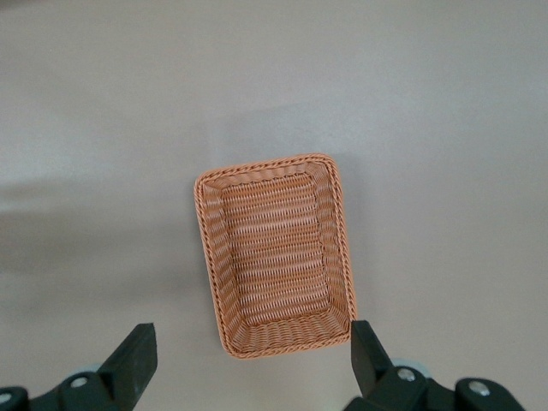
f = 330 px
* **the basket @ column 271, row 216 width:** 0.24 m
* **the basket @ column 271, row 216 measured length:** 0.34 m
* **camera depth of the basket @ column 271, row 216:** 0.62 m
